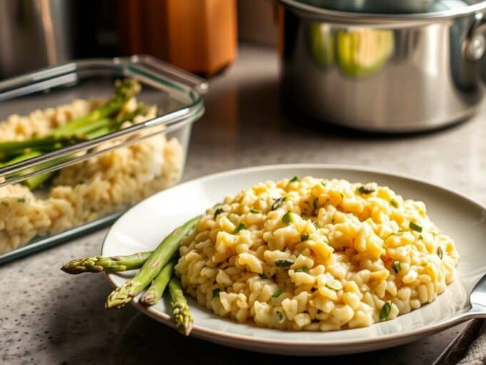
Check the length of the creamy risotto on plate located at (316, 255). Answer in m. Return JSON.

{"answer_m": 0.181}

